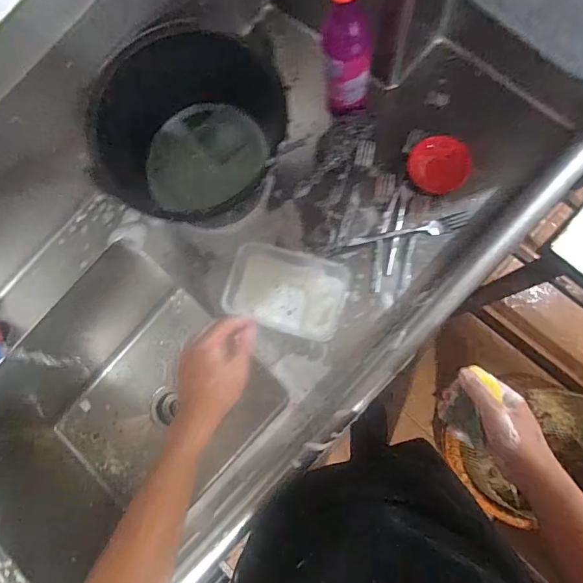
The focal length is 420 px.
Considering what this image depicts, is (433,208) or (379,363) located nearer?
(379,363)

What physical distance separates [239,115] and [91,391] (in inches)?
28.05

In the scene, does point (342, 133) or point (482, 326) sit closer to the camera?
point (342, 133)

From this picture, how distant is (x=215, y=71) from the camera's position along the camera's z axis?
65.3 centimetres

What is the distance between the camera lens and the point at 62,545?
0.86m

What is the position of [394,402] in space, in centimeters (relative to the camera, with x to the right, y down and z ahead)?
(33.5, 37.0, 138.1)

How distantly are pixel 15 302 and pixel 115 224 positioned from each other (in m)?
0.23

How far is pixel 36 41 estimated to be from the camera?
52.3 centimetres

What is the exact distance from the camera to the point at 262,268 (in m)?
0.65

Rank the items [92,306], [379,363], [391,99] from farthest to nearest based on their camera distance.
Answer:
1. [92,306]
2. [391,99]
3. [379,363]

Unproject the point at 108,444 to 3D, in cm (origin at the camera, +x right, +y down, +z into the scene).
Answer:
(-45.9, 38.5, 99.0)

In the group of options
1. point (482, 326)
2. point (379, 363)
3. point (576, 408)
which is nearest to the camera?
point (379, 363)

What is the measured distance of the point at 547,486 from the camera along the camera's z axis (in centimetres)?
42.8

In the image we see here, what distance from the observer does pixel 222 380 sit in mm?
474

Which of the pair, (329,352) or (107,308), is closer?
(329,352)

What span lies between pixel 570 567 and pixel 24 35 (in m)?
0.83

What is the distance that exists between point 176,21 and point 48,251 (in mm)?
415

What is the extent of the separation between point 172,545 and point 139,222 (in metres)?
0.51

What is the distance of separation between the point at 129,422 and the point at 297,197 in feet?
2.34

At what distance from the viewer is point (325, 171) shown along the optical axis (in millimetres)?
678

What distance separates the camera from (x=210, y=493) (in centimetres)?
60.3

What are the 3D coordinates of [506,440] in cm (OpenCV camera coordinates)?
(22.8, 16.1, 45.3)

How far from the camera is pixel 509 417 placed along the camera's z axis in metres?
0.47
